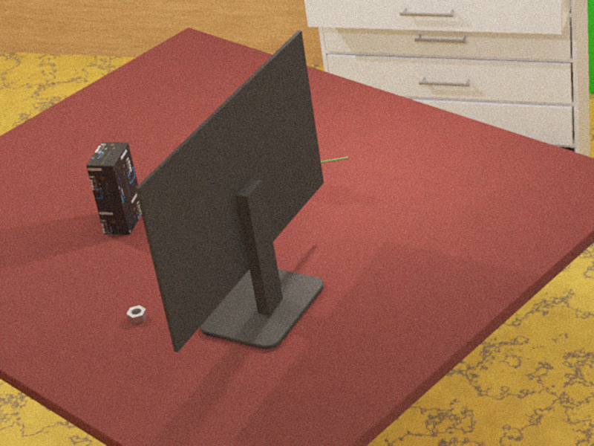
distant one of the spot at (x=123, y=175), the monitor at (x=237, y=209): The spot at (x=123, y=175).
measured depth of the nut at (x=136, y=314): 8.8 feet.
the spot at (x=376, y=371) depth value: 8.1 feet.
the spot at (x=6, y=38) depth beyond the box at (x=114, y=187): 9.4 feet.
